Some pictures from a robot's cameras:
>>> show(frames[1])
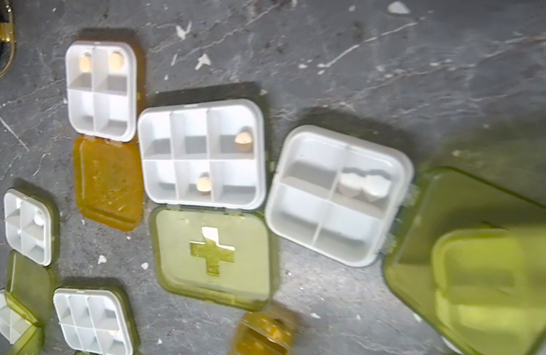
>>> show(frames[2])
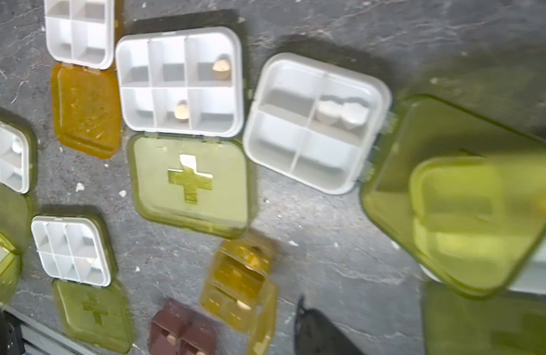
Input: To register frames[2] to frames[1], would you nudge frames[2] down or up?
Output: down
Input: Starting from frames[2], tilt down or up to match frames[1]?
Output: up
